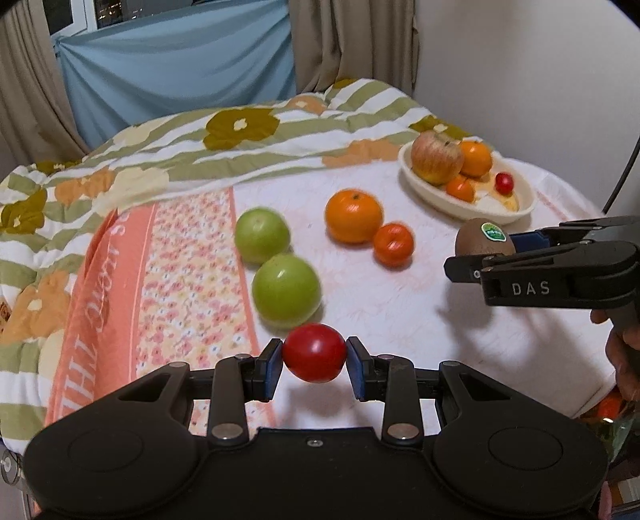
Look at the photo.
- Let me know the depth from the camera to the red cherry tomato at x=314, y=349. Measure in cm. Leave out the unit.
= 13.6
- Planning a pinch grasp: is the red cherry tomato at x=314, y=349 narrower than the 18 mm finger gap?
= no
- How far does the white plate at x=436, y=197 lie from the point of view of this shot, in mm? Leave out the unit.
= 303
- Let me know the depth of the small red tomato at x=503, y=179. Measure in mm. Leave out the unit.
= 343
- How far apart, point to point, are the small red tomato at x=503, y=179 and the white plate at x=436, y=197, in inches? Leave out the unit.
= 5.7
